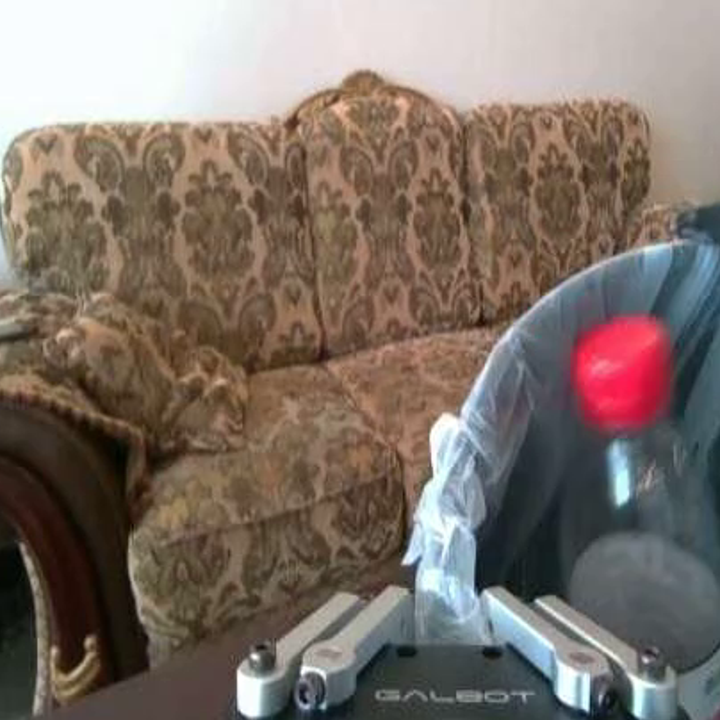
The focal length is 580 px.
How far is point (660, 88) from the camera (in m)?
2.447
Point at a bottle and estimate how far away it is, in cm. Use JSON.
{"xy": [651, 581], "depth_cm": 25.2}
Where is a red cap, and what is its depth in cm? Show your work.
Pixel: (622, 359)
Edge pixels: (572, 373), (670, 373)
Size in pixels = 670 − 572 = 98 px
Physical size ≈ 4.3 cm
Depth = focal length × physical size / size in pixels = 580 × 4.3 / 98 = 25.4 cm
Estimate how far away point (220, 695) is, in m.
0.659
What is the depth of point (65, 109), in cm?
162.2
